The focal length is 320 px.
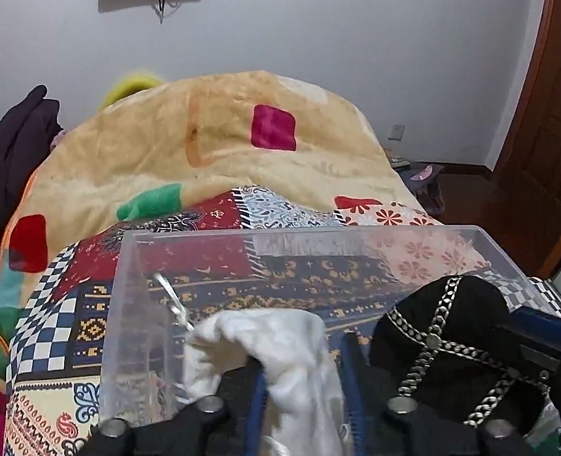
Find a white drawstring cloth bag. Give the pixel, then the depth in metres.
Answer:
(301, 395), 0.090 metres

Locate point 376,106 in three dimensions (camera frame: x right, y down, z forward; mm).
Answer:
(475, -633, 1522)

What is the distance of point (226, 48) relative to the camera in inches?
46.63

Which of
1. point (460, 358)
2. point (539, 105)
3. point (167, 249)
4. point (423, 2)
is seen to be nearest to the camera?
point (460, 358)

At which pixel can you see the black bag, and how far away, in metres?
(443, 343), 0.139 metres

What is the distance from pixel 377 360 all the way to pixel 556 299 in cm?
29.4

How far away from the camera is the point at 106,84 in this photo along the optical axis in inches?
43.90

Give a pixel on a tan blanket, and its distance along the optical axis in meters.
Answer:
(254, 133), 0.560 meters

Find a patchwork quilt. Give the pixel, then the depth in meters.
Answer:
[54,343], 0.180 meters

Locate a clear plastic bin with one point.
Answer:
[307,238]

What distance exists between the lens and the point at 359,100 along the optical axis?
4.861 ft

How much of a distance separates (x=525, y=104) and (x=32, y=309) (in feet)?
7.813

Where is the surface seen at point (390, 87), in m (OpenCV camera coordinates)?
(0.540, -0.727, 1.469)

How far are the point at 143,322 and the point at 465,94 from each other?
2.020 metres

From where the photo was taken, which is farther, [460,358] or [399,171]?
[399,171]

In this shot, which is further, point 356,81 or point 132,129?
point 356,81

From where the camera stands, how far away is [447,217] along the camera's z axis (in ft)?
4.843

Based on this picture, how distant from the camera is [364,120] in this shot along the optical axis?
0.715 meters

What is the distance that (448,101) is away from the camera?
5.196ft

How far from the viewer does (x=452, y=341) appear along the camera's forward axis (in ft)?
0.449

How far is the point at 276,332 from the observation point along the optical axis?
0.102m

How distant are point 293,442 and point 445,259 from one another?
0.672ft
